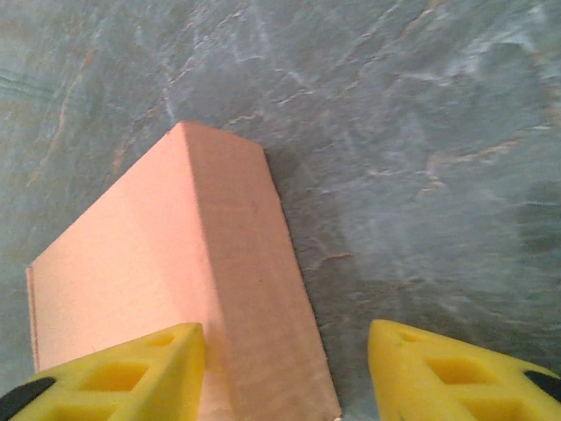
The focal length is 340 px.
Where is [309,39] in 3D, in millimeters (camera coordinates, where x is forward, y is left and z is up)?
(128, -10, 63)

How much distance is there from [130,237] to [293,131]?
75 millimetres

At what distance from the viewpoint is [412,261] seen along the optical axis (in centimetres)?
10.0

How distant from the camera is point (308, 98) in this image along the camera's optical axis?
127mm

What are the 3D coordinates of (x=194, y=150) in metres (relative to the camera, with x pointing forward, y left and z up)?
(0.109, 0.029, 0.018)

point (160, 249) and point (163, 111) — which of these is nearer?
point (160, 249)

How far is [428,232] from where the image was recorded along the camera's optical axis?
0.098 m

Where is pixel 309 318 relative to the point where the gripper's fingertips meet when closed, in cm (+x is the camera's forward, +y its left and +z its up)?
(2.5, -0.9, -0.3)

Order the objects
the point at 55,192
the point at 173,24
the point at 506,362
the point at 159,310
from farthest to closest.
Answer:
the point at 55,192 → the point at 173,24 → the point at 159,310 → the point at 506,362

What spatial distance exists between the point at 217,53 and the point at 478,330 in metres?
0.151

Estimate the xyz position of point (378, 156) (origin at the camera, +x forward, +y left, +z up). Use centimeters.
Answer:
(10.9, -3.0, 1.6)

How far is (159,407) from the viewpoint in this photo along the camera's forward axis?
0.063 m

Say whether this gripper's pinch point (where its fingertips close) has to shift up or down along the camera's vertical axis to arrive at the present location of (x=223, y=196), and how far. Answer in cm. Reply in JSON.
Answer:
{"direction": "up", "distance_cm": 3.9}

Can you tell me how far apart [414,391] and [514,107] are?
7.3 centimetres

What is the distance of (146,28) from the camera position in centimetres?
20.4

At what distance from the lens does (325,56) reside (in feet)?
0.404

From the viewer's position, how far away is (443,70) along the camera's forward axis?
0.098 m

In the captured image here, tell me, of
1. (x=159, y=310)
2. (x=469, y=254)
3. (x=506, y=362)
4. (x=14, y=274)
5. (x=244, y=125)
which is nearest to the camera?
(x=506, y=362)

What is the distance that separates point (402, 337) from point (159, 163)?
92mm

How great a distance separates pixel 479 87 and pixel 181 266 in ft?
0.327

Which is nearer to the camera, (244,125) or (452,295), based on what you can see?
(452,295)

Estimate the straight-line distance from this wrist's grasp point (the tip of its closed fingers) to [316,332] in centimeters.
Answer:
2.8

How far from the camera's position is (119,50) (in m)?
0.225

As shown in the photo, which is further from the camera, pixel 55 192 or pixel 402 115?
pixel 55 192

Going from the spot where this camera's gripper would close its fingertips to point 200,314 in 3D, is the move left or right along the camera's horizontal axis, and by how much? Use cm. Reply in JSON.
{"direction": "left", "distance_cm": 2.5}

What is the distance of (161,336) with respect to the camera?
3.21 inches
